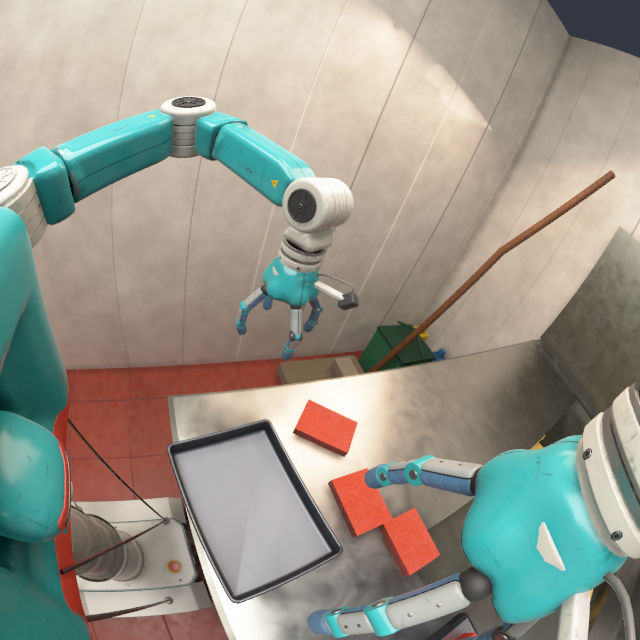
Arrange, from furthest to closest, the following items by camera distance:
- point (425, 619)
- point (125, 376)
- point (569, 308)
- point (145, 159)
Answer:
point (125, 376)
point (569, 308)
point (145, 159)
point (425, 619)

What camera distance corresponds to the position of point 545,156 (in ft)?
3.737

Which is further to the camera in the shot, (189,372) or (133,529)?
(189,372)

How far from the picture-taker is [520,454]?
0.308ft

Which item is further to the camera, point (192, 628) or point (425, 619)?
point (192, 628)

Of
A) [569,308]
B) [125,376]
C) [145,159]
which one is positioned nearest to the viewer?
[145,159]

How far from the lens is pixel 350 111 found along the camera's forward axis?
89.9 cm

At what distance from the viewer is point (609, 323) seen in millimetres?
889

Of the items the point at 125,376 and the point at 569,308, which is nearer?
the point at 569,308

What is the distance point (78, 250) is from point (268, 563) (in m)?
1.147

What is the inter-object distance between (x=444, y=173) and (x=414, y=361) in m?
1.007

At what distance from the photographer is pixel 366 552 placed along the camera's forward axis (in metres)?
0.358

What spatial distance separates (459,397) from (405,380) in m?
0.166

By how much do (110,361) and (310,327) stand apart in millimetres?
1304

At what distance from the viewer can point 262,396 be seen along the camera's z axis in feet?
1.719

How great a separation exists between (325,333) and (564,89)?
6.820 feet

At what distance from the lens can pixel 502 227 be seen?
146.4cm

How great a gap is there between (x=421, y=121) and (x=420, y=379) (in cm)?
103.0

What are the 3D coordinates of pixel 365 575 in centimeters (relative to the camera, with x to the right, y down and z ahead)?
(6.7, 37.8, 32.7)

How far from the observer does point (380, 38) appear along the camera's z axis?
2.314ft

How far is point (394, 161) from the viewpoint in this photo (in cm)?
111.3

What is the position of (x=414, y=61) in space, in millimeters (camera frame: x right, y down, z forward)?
(357, -978, 798)

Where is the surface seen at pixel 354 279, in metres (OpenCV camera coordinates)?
(0.178, -0.209, 1.533)
